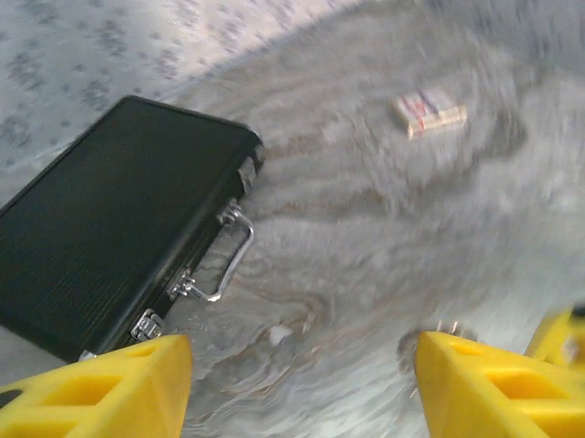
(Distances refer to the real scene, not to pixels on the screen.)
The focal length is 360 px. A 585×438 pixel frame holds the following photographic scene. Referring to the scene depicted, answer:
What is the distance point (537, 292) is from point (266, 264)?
278 mm

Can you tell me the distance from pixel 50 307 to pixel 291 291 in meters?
0.215

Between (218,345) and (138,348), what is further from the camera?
(218,345)

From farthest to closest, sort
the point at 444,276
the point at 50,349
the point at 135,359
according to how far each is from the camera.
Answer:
the point at 444,276
the point at 50,349
the point at 135,359

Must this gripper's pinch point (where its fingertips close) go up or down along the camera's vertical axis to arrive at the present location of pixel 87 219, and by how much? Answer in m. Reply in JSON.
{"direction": "up", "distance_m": 0.035}

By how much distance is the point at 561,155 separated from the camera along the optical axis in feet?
1.495

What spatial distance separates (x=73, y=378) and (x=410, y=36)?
70.9 cm

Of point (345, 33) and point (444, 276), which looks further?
point (345, 33)

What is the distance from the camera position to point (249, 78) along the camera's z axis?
0.585 meters

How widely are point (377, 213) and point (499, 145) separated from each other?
7.98 inches

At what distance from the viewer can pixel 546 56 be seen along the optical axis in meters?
0.592

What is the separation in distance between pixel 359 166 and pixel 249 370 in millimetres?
277

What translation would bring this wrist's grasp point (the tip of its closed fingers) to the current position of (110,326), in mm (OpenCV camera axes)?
(-155, 53, 199)

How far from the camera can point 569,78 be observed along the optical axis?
0.542 metres

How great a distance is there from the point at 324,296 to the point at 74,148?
0.333m

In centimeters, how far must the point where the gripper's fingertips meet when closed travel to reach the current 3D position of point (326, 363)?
25.6

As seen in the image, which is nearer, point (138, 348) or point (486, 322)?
point (138, 348)

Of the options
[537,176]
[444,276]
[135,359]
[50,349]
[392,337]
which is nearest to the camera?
[135,359]

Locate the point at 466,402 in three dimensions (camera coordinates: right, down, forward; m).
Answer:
(0.032, 0.035, 0.067)

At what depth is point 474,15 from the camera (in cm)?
69.5

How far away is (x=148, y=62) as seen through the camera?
53.8 cm

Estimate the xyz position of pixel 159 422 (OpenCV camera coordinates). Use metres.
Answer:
(-0.029, 0.043, 0.075)

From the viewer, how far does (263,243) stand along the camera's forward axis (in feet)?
1.329

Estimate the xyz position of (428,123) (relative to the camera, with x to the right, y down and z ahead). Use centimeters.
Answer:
(17.6, -12.9, 47.9)

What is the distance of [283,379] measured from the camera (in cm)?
32.3

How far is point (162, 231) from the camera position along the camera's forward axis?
34.3 cm

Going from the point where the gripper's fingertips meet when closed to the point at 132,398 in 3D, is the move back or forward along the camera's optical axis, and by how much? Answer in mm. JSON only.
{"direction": "back", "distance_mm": 29}
